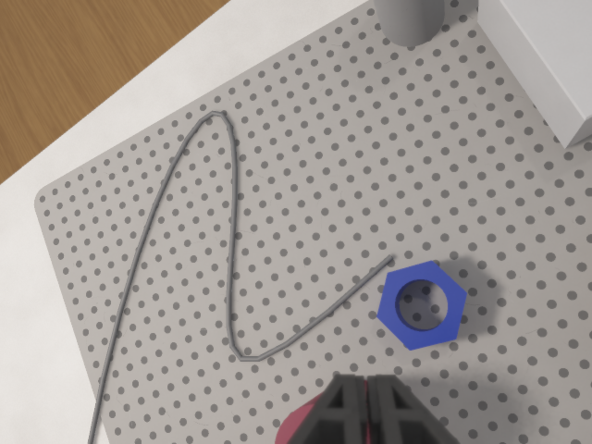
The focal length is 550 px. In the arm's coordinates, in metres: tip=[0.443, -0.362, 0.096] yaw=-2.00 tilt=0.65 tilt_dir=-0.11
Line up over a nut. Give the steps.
Nut: at (398, 321)
Where the gripper would land if lowered vertically: (411, 343)
Error right in the picture: about -0.006 m
Error up in the picture: about 0.010 m
Picture right, in the arm's axes = (cos(yaw), sin(yaw)) = (cos(-2.00), sin(-2.00)) = (-0.416, -0.909)
Picture up, in the arm's axes = (-sin(yaw), cos(yaw)) = (0.909, -0.416)
Move = error right * picture right + error up * picture up = -0.006 * (-0.416, -0.909) + 0.010 * (0.909, -0.416) = (0.012, 0.001) m
New position = tip + move = (0.443, -0.362) + (0.012, 0.001) = (0.455, -0.361) m
Distance to move = sqrt(0.012^2 + 0.001^2) = 0.012 m
Lined up already (within 0.02 m)? 0.012 < 0.02, so yes
